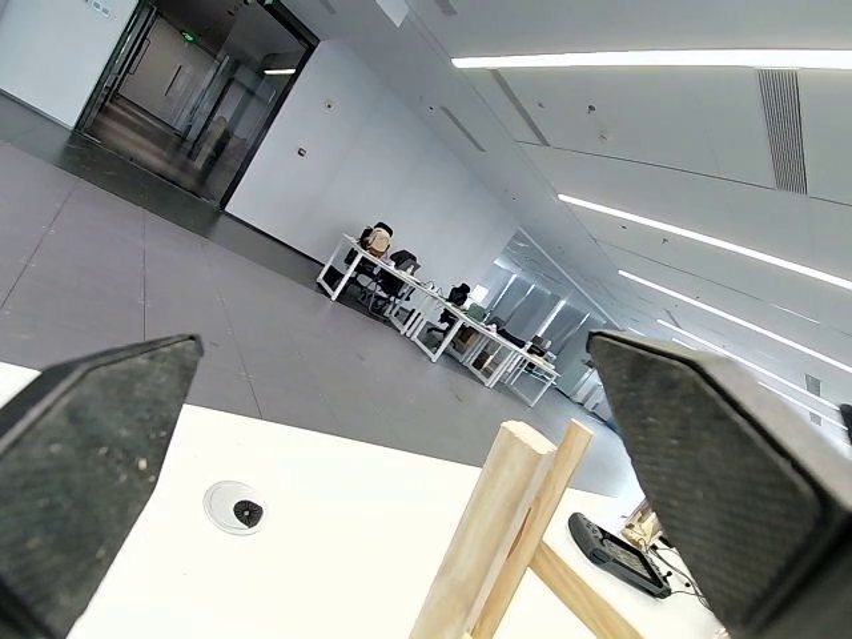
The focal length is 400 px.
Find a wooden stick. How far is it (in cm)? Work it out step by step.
Location: (519, 462)
Opposite edges: (458, 527), (509, 549)
Apparent size = √((509 − 458)² + (549 − 527)²) = 56 px
Real size ≈ 2.5 cm
Depth = focal length × real size / apparent size = 400 × 2.5 / 56 = 17.9 cm
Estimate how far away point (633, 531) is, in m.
0.956
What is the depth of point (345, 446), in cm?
55.9
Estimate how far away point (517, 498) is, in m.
0.179
